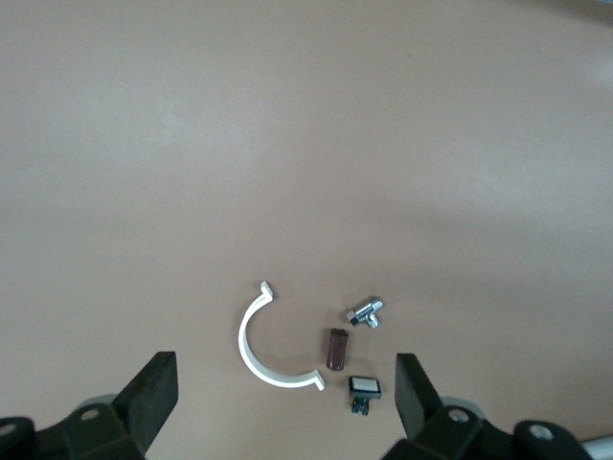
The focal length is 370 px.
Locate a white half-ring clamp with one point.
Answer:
(253, 363)

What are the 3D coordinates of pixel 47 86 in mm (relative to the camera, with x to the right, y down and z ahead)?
(-386, -217, 542)

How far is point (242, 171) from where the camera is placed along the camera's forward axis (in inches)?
22.16

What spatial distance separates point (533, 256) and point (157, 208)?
0.595 meters

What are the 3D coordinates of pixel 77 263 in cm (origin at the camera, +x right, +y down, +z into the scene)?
(-37.1, 4.6, 58.8)

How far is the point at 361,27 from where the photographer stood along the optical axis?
52.9 cm

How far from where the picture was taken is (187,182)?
22.27 inches

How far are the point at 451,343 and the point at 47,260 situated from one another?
26.32 inches

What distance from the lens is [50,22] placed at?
52.8cm

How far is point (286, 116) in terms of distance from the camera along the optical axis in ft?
1.803

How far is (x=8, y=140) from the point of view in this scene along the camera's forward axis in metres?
0.555

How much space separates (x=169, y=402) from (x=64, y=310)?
579 mm

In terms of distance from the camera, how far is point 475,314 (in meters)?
0.603

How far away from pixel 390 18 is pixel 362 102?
121 mm

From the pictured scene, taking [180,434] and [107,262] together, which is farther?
[180,434]

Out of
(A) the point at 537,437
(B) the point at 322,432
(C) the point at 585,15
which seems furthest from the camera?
(B) the point at 322,432

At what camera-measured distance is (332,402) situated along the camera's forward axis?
630mm

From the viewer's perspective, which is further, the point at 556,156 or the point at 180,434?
the point at 180,434
